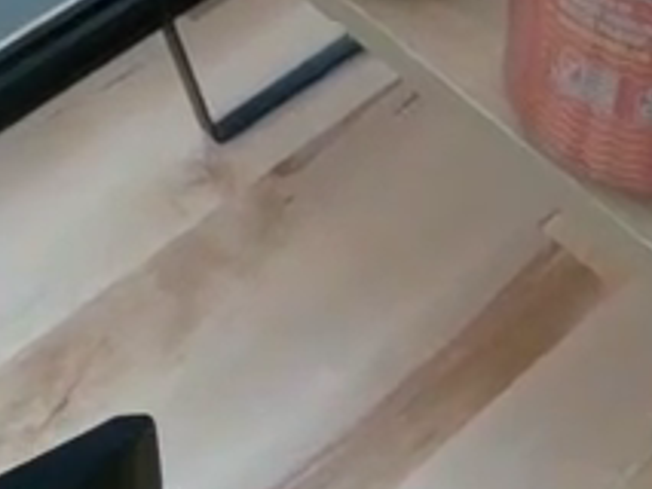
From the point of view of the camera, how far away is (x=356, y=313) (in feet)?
1.146

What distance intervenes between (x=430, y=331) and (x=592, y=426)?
0.064 metres

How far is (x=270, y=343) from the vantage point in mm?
346

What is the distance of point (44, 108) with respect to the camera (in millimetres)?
411

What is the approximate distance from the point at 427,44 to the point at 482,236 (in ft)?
0.482

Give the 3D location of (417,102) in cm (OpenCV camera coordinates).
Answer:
(3.7, -5.6, 39.7)

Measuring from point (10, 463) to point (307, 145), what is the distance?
0.158 m

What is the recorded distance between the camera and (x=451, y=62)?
0.219m

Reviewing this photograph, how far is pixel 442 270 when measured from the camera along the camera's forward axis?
13.97 inches

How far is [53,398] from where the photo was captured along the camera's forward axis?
0.343m

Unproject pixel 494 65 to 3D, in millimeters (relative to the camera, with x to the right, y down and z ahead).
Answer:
(37, -39, 217)

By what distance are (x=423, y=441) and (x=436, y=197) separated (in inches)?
3.83

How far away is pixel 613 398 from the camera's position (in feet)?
1.053

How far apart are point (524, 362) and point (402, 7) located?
148 millimetres

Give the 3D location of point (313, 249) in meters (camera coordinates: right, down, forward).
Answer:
(-0.004, 0.002, 0.365)

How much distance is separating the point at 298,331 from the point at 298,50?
0.129 metres

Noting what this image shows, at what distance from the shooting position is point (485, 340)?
0.338 m

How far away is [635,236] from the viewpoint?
0.631ft
